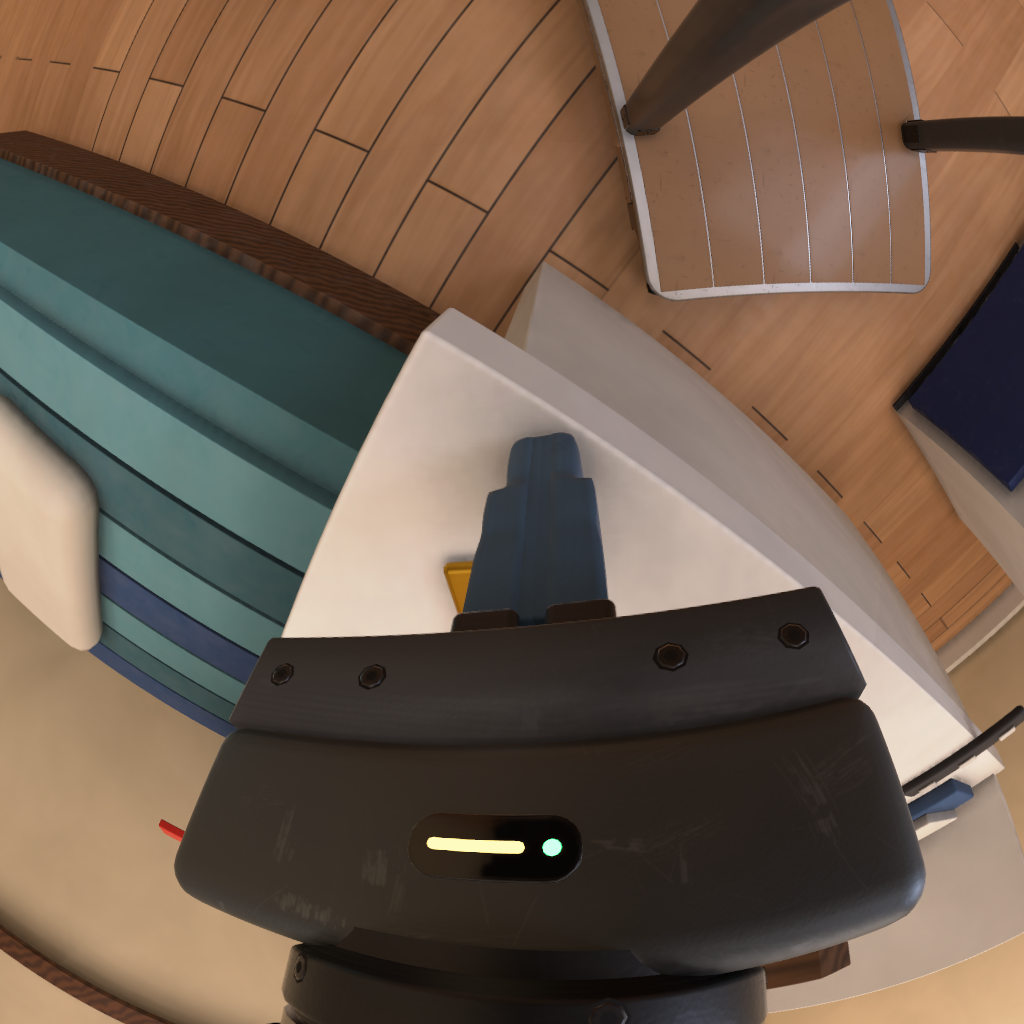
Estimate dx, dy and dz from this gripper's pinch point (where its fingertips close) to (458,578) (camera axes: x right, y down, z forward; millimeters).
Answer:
(-32, 38, 22)

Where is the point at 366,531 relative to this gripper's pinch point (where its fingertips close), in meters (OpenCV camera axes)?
(-0.068, 0.020, 0.021)

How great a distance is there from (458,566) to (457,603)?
1.9 centimetres

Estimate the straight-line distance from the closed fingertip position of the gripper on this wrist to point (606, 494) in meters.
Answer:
0.021

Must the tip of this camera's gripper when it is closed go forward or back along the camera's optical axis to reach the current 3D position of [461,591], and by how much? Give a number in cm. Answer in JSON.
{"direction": "forward", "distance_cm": 2.6}

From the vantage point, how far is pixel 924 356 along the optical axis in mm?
751

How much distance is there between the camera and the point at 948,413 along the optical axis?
2.153ft

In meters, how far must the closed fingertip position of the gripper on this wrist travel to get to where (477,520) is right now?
0.032

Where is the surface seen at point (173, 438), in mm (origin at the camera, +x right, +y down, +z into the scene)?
(-358, -78, 407)

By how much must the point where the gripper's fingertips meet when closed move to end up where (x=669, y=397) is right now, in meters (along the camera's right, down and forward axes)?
(0.131, -0.092, 0.254)

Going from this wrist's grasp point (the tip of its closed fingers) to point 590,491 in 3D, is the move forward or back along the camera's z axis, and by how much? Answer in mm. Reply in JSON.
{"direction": "back", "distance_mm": 40}

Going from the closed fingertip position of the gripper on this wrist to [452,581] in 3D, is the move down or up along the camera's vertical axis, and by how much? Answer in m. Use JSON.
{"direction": "down", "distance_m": 0.039}

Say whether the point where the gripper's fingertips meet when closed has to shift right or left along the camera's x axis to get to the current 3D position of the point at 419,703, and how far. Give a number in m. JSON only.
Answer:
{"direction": "left", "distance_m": 0.025}

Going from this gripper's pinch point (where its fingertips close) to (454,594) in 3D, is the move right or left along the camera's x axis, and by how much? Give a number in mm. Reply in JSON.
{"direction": "left", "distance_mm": 35}

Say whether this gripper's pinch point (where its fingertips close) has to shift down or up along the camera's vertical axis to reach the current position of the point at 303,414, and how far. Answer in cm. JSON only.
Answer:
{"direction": "up", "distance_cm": 8.2}

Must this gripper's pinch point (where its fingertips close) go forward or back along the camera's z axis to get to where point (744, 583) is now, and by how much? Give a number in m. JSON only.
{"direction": "forward", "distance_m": 0.022}

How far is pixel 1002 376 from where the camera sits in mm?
537

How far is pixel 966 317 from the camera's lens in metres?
0.661
